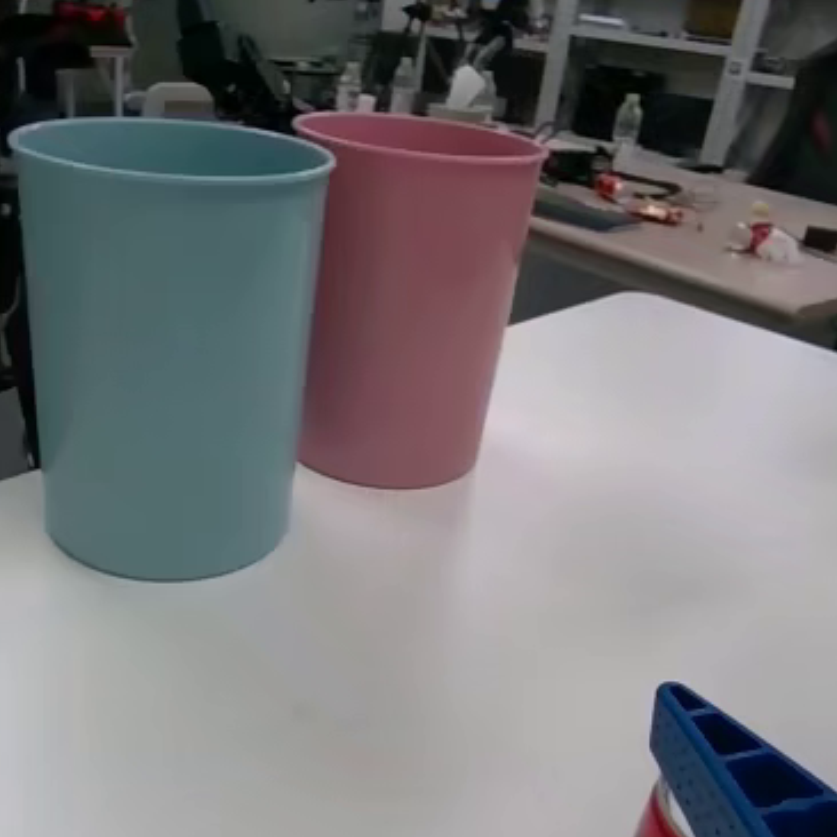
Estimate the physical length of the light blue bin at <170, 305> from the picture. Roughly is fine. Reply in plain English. Somewhere around 27 centimeters.
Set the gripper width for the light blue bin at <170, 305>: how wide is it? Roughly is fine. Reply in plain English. Something like 14 centimeters.
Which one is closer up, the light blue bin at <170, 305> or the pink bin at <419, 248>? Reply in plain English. That's the light blue bin.
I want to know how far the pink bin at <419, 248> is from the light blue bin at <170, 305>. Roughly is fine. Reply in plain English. Roughly 18 centimeters in a straight line.
